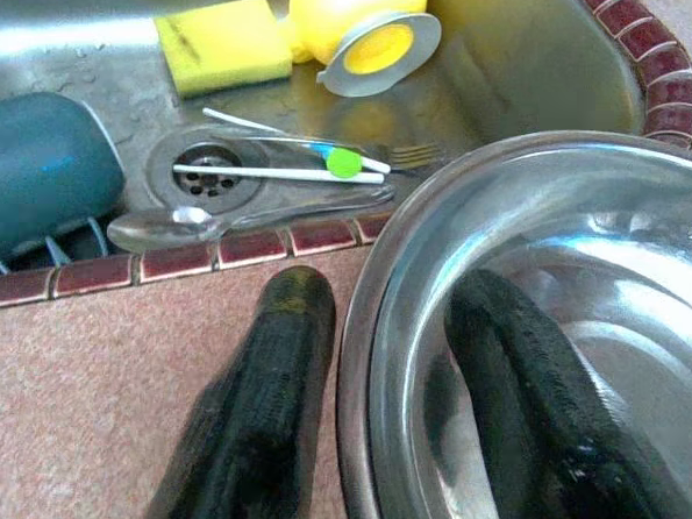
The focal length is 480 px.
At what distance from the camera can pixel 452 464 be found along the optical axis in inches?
4.17

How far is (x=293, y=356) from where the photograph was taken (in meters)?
0.071

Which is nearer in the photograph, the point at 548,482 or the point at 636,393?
the point at 548,482

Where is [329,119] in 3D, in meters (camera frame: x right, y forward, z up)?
(-0.012, 0.358, 0.106)

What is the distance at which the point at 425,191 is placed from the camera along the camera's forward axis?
0.371 ft

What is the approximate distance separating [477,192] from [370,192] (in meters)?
0.213

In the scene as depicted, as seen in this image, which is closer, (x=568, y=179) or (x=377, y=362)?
(x=377, y=362)

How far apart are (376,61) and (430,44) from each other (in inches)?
1.67

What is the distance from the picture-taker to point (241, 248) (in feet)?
0.446

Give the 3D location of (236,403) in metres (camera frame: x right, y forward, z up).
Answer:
(-0.015, 0.063, -0.019)

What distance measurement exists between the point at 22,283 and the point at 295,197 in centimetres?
20.7

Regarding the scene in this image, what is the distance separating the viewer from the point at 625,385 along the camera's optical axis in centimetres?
12.6

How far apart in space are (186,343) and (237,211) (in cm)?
19.9

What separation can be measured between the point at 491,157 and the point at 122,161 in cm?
27.7

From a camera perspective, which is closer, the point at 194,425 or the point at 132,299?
the point at 194,425

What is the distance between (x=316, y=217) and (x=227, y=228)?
5.9 cm

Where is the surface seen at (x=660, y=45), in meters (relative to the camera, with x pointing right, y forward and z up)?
(0.138, 0.202, 0.094)

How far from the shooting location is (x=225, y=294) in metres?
0.129

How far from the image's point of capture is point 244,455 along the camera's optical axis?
0.189 feet

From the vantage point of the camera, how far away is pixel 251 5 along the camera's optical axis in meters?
0.353

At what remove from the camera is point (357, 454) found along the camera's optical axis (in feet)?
0.255

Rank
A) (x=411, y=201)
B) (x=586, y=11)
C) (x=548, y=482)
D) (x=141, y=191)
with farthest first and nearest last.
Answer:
(x=141, y=191) > (x=586, y=11) > (x=411, y=201) > (x=548, y=482)

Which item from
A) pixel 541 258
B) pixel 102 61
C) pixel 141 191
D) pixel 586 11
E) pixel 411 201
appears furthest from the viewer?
pixel 102 61
